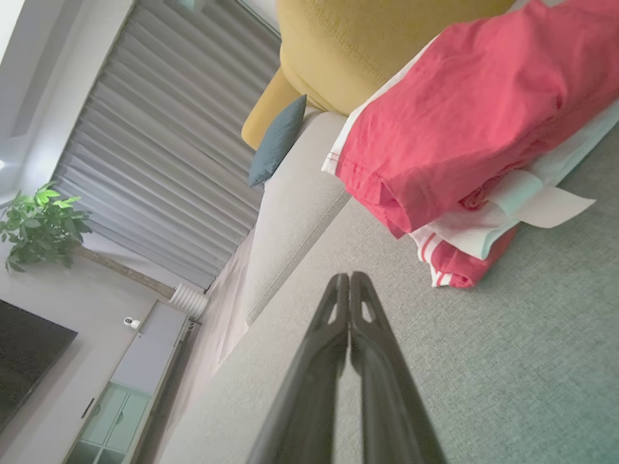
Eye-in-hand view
### Which one is deeper in the image, point (445, 42) or point (13, 306)?
Point (13, 306)

### Which one is deeper in the image, point (380, 103) or point (227, 174)?
Point (227, 174)

### Which one is deeper in the image, point (108, 37) or point (15, 295)?
Point (108, 37)

### dist point (380, 103) to point (13, 306)? Roughly is fine.
3.4 m

### From where this photo was taken, how far away is point (68, 305)? Roughly is fine.
3.0 m

